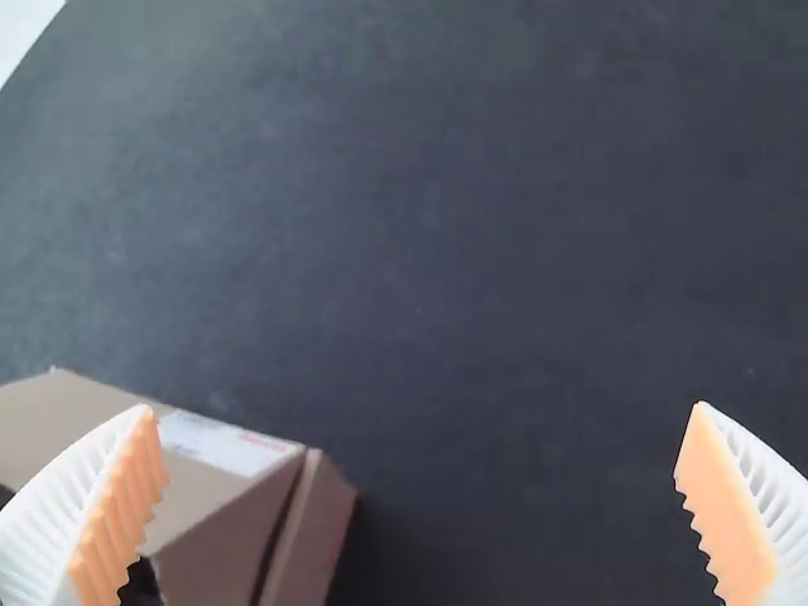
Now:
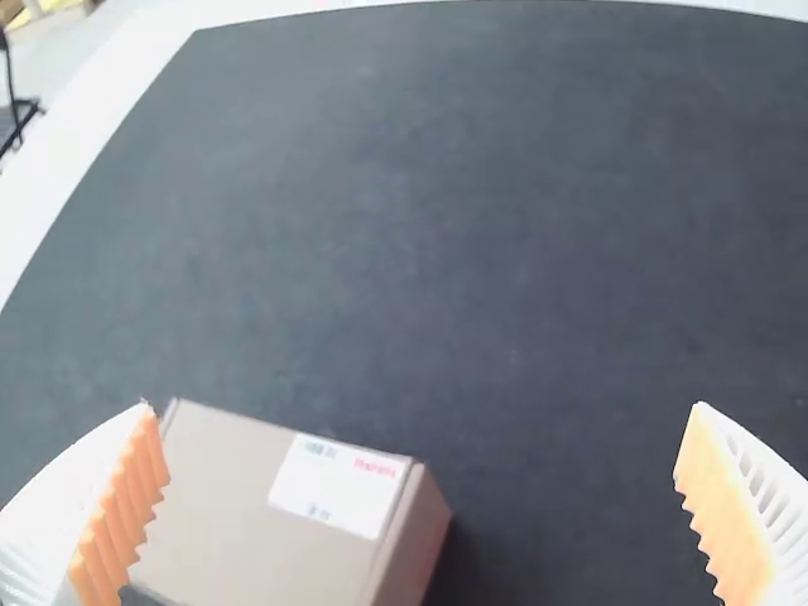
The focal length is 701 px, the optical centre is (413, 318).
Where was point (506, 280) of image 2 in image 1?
[410, 222]
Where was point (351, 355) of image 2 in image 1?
[240, 307]
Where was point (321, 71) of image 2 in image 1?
out of view
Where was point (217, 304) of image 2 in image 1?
[101, 253]
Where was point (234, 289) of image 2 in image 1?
[118, 236]
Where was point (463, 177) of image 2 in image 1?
[365, 107]
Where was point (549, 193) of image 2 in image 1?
[460, 125]
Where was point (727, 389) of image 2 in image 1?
[662, 350]
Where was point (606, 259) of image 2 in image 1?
[523, 199]
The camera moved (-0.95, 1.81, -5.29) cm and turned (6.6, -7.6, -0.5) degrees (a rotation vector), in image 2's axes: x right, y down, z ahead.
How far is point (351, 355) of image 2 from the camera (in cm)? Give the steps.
In image 1: (240, 307)
Lens distortion: small
Corrected for the turn = (240, 307) rotated by (-6.6, 7.6, 0.5) degrees = (335, 386)
Disparity in y = 386 − 355 = 31 px
Pixels from centre = 386 − 318 = 68 px
Depth = (focal length × move down − pixels from centre × move ahead) ÷ disparity = (701 × 1.81 − 68 × (-5.29)) ÷ 31 = (1268.81 − (-359.72)) ÷ 31 = 1628.53 ÷ 31 = 52.5 cm
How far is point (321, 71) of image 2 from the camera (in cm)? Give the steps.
In image 1: out of view, so can't triangulate
Depth by eye ≈ 77.9 cm
